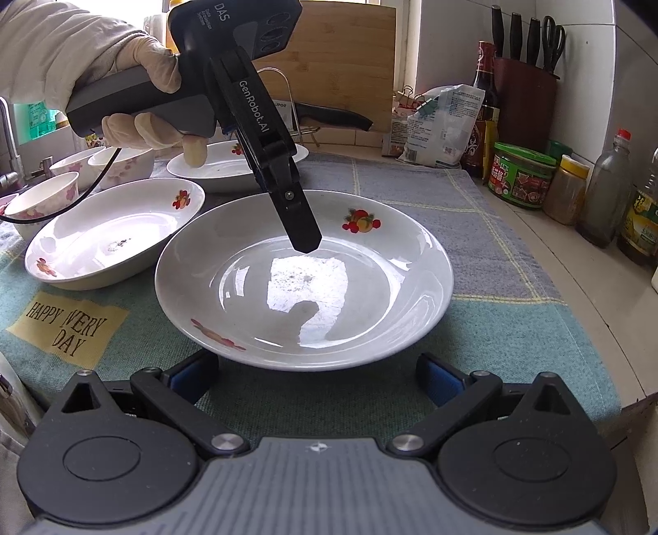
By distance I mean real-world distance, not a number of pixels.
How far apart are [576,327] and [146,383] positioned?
264 mm

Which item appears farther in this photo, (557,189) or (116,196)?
(557,189)

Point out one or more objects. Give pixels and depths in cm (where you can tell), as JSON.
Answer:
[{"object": "checked cloth", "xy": [485, 247], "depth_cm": 25.4}, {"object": "similar plate", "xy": [111, 243], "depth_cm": 22.8}, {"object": "window", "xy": [401, 31]}]

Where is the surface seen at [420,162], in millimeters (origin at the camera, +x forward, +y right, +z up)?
(446, 164, 192)

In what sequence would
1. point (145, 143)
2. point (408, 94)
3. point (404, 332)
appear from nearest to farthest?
point (404, 332), point (145, 143), point (408, 94)

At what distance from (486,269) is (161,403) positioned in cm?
24.3

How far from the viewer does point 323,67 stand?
40.2 cm

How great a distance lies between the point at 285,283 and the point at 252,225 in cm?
6.4

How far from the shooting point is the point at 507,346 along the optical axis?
0.527 feet

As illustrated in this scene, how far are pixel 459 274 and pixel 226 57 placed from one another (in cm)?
21.5

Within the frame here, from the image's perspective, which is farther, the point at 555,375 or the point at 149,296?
the point at 149,296

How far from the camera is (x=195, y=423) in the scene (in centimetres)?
6.1

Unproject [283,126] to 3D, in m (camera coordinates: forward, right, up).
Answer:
(0.131, -0.016, 0.073)

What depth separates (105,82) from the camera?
0.459 ft

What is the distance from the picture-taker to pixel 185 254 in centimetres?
18.5

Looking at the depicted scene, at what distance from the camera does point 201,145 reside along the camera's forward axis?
0.594ft

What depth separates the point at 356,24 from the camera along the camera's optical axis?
36.9cm

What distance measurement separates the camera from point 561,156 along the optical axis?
1.069 feet
